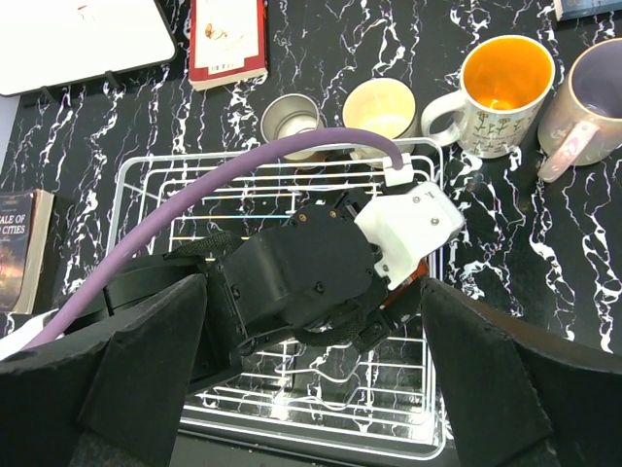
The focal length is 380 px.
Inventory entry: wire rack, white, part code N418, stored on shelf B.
Depth to the spot at pixel (44, 293), please. In mm, please. Roughly is fine.
634 mm
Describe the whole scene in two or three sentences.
A black robotic gripper with a white part and a purple cable reaches over a white wire rack on a black marble-patterned surface with white veins. Several cups and mugs stand near the top right of the rack. Books lie around the edges, and part of a white flat object shows at the top left.
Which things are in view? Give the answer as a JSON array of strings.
["robotic gripper", "purple cable", "white wire rack", "cups and mugs", "books", "white flat object", "black marble-patterned surface"]
Could you check which is nearer to the camera, the spot at pixel (114, 272) or the pink handle seen at (570, 150)?
the spot at pixel (114, 272)
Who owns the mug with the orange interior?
The photo can't show who owns that mug, so I can't tell.
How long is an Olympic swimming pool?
An Olympic swimming pool is 50 metres long.
Estimate how far from the lens the grey metallic-looking cup seen at (292, 119) is. In mm, please. Roughly is fine.
528 mm
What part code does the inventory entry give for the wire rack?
The part code is N418.
